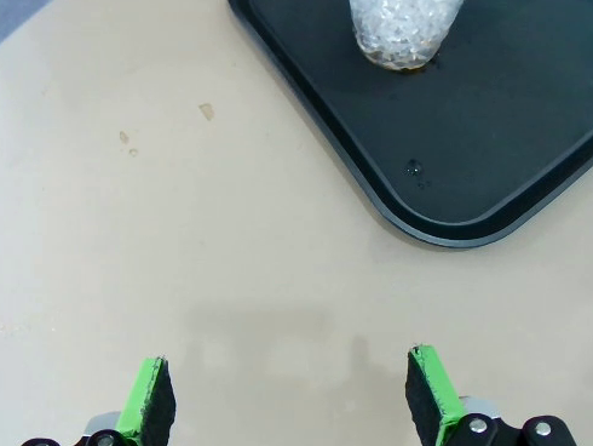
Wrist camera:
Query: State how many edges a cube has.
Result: 12 edges
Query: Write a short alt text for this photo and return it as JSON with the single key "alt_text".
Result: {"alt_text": "Wrist-camera view of two gripper fingers above a beige table with a dark tray in the corner"}
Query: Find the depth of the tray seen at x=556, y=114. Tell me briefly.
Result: Seen from the camera, the tray seen at x=556, y=114 lies at a depth of 241 mm.
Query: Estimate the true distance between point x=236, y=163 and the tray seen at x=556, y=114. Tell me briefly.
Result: The straight-line distance between point x=236, y=163 and the tray seen at x=556, y=114 is 205 mm.
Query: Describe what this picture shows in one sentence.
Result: A gripper with two green-and-black fingers is held over a pale tabletop, near a dark tray that has a clear, bumpy-looking container standing on it.
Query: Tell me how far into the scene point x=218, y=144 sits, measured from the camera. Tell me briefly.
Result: The z-distance from the camera to point x=218, y=144 is 267 mm.
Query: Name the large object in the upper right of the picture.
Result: A dark tray
